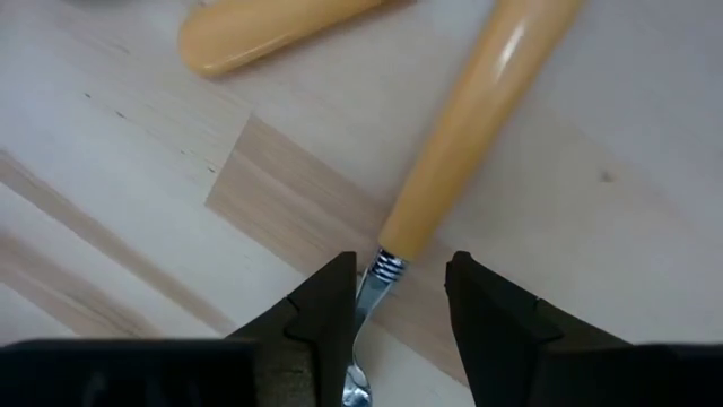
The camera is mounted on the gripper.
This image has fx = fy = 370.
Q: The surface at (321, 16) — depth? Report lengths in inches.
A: Around 4.0 inches.
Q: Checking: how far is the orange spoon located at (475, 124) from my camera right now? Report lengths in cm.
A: It's roughly 10.2 centimetres from the lens.
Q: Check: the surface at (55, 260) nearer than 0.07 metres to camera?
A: No
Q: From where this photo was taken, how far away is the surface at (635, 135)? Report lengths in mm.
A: That's 101 millimetres.
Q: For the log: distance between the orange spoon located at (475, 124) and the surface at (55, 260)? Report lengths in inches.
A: ~6.8 inches
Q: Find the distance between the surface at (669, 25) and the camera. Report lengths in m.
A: Depth: 0.094 metres.
